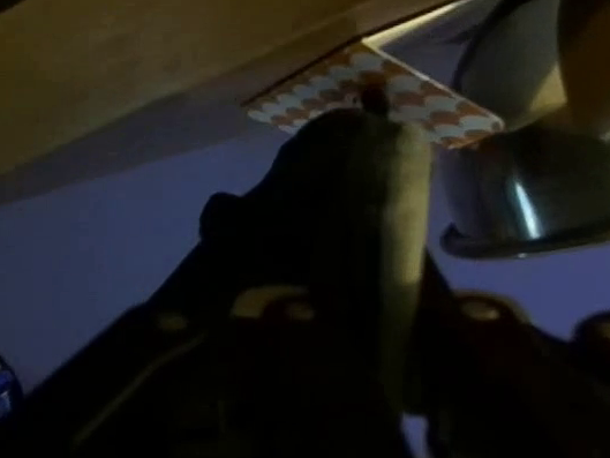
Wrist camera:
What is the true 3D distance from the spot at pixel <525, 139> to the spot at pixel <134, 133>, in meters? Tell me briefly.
Best guess: 0.12 m.
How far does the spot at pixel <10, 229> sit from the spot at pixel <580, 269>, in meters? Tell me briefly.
roughly 0.40 m
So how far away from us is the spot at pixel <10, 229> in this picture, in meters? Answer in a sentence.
It's roughly 0.61 m from the lens.
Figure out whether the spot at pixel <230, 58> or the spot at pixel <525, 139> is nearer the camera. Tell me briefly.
Should be the spot at pixel <230, 58>.
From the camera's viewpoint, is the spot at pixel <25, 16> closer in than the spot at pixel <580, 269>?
yes
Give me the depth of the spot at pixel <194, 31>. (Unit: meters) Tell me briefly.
0.17 m.
